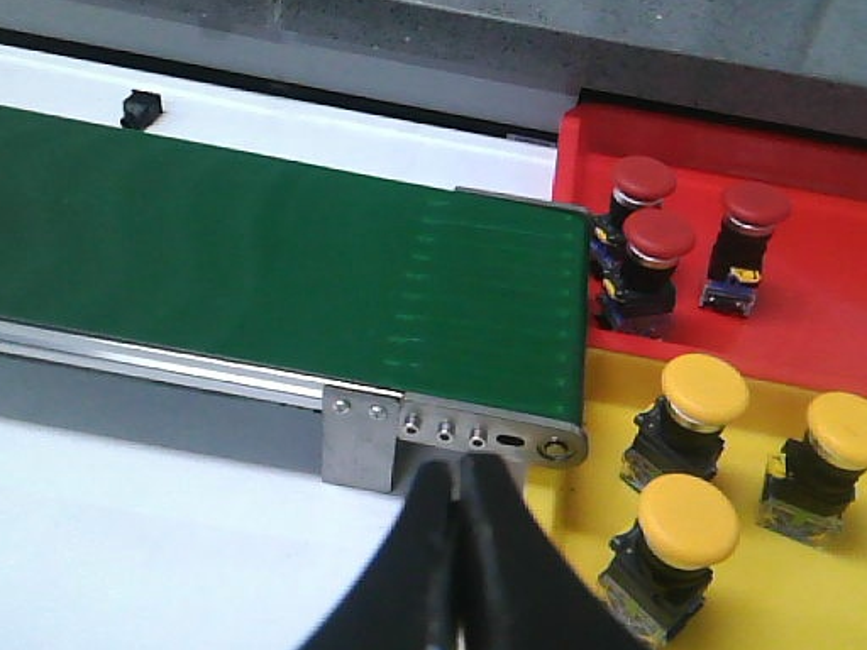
In a camera frame with z pointing forward, is the z-offset from the round red mushroom-head button @ (756, 203) to the yellow button @ (688, 522) positive or negative? -> negative
Which image half, left or right, should the arm drop a lid in so it shares a side with the round red mushroom-head button @ (756, 203)? -> right
